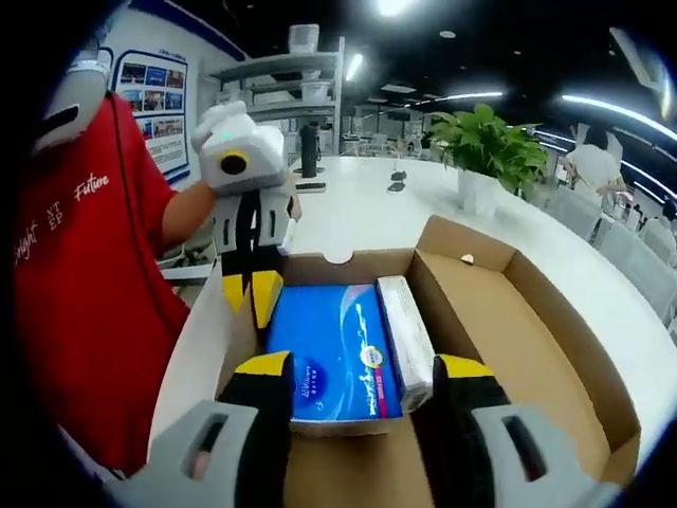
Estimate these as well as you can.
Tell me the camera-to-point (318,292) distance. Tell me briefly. Roughly 7.9 inches.
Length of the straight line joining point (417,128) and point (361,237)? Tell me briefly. The distance is about 213.6 inches.
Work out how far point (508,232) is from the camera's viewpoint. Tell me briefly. The depth is 20.2 inches.
